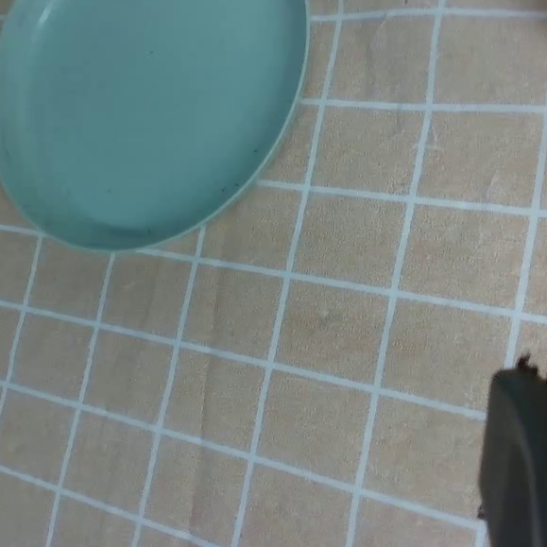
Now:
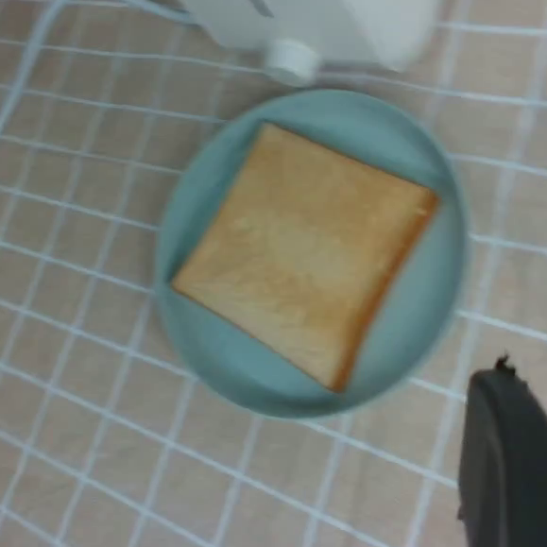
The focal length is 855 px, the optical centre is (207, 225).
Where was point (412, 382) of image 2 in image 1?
[261, 184]
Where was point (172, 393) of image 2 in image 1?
[22, 256]
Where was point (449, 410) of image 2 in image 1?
[301, 206]
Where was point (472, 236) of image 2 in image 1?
[313, 17]
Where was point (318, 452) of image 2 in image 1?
[175, 281]
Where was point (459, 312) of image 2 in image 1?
[306, 101]
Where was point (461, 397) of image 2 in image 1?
[318, 193]
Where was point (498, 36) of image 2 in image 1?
out of view
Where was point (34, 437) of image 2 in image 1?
out of view
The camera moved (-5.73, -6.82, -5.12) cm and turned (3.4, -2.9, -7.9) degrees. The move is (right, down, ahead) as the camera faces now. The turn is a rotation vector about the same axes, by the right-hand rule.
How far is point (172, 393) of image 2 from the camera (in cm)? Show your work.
Same point in image 1: (22, 256)
Lens distortion: small
Corrected for the turn = (22, 256) rotated by (-3.4, 2.9, 7.9) degrees = (60, 284)
Parallax in x = 60 - 172 = -112 px
Pixels from centre = 60 - 207 = -147 px
Depth = (focal length × move right - pixels from centre × move ahead) / parallax = (855 × (-5.73) - (-147) × (-5.12)) / (-112) = (-4899.15 - 752.64) / (-112) = -5651.79 / (-112) = 50.5 cm
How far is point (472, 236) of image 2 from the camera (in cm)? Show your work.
Same point in image 1: (313, 17)
Lens distortion: small
Corrected for the turn = (313, 17) rotated by (-3.4, 2.9, 7.9) degrees = (380, 88)
Parallax in y = 88 - 236 = -148 px
Pixels from centre = 88 - 225 = -137 px
Depth = (focal length × move down - pixels from centre × move ahead) / parallax = (855 × (-6.82) - (-137) × (-5.12)) / (-148) = (-5831.1 - 701.44) / (-148) = -6532.54 / (-148) = 44.1 cm
